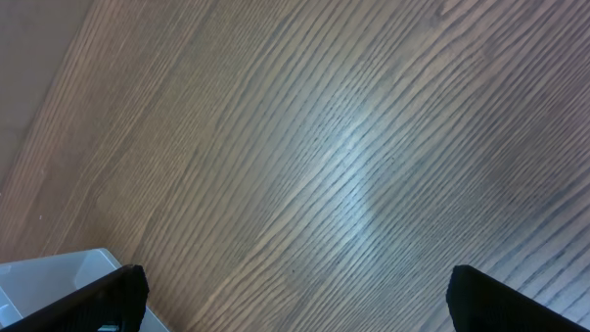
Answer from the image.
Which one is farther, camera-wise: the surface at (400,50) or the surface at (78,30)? the surface at (78,30)
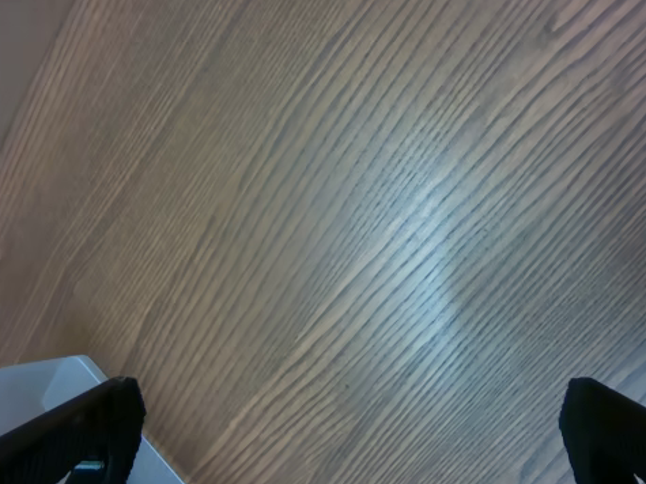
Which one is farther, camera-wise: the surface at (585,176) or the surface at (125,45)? the surface at (125,45)
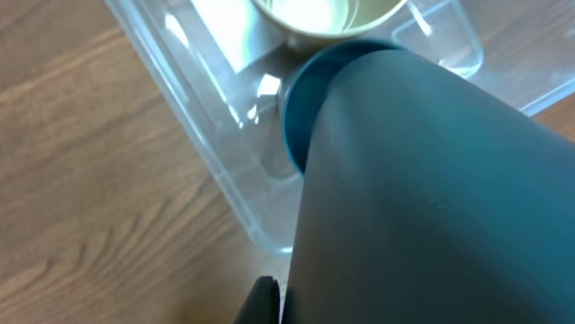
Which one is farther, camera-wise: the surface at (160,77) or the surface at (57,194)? the surface at (57,194)
